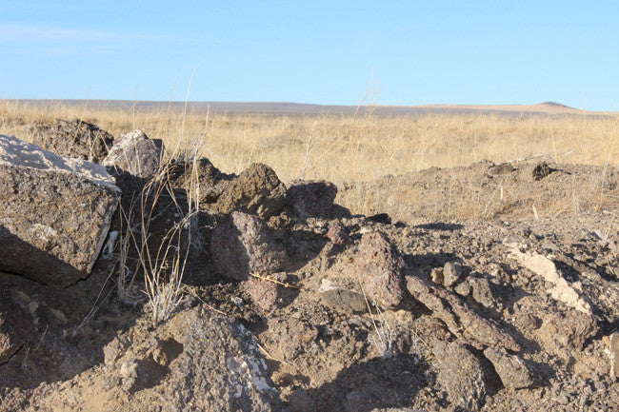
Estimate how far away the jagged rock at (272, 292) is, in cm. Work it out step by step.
Edges: (242, 292), (297, 292)
True span ≈ 28.7 cm
Apparent span = 297 − 242 = 55 px
Focal length ≈ 540 px
Distance = focal length × true span ÷ apparent span = 540 × 28.7 ÷ 55 = 281.8 cm
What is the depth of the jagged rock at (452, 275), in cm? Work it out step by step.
Edges: (449, 262), (449, 287)
True span ≈ 13.5 cm
Apparent span = 287 − 262 = 25 px
Distance = focal length × true span ÷ apparent span = 540 × 13.5 ÷ 25 = 291.6 cm
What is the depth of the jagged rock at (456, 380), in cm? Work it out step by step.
Edges: (460, 342), (460, 408)
True span ≈ 30.3 cm
Apparent span = 408 − 342 = 66 px
Distance = focal length × true span ÷ apparent span = 540 × 30.3 ÷ 66 = 247.9 cm
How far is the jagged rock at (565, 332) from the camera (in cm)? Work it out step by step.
Edges: (539, 337), (598, 326)
True span ≈ 30.8 cm
Apparent span = √((598 − 539)² + (337 − 326)²) = 60 px
Distance = focal length × true span ÷ apparent span = 540 × 30.8 ÷ 60 = 277.2 cm
